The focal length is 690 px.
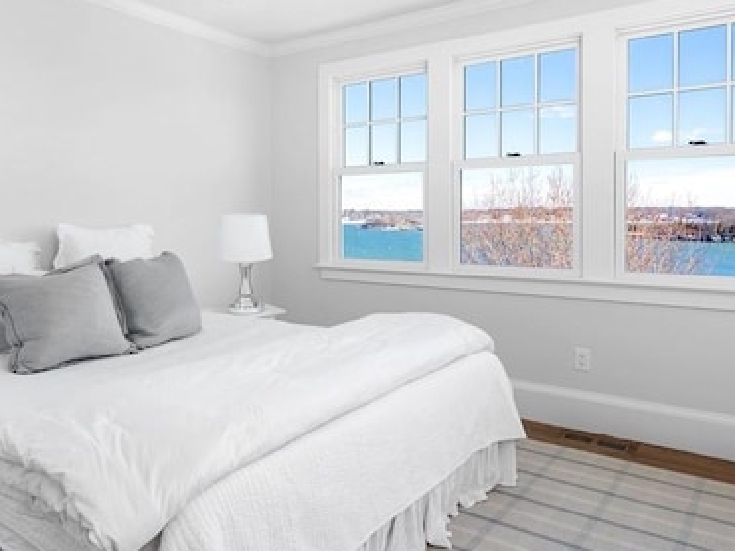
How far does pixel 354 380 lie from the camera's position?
2.26 meters

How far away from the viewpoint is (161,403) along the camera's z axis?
1.78 metres

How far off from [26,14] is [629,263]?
353cm

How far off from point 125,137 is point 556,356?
2.88 meters

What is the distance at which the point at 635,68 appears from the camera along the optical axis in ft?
13.2

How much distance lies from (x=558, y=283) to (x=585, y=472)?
3.80 ft

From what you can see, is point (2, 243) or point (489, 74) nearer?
point (2, 243)

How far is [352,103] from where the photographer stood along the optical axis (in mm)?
5018

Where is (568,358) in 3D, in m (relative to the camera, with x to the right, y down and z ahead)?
(1.14, 0.48, 4.21)

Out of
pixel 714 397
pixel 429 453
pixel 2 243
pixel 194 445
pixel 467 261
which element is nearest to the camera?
pixel 194 445

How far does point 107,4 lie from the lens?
387cm

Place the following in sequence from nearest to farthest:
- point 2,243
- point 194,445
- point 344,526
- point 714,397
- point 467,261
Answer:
point 194,445
point 344,526
point 2,243
point 714,397
point 467,261

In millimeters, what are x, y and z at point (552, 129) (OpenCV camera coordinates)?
(1056, -853, 4272)

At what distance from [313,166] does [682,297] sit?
2523 millimetres

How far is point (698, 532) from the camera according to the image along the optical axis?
2.91m

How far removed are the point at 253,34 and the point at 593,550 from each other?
386cm

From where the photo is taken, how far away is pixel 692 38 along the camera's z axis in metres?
3.90

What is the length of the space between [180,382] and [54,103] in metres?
2.34

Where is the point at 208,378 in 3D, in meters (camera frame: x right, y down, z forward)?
(-0.50, 0.32, 2.09)

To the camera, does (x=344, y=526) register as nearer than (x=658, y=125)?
Yes

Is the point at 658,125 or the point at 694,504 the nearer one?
the point at 694,504

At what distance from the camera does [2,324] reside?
2788 millimetres

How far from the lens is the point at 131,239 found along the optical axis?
12.4 feet
